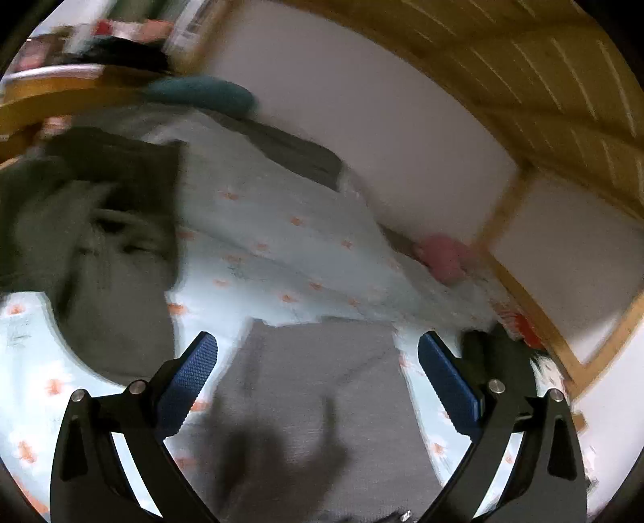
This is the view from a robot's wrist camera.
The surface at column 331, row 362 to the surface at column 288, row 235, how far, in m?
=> 0.282 m
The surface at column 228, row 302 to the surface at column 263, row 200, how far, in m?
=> 0.251 m
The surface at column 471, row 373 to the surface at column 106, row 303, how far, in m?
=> 0.295 m
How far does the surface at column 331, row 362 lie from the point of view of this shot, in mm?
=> 335 mm
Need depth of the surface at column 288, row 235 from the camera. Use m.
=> 0.512 m
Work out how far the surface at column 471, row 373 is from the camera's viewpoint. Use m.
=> 0.071 m
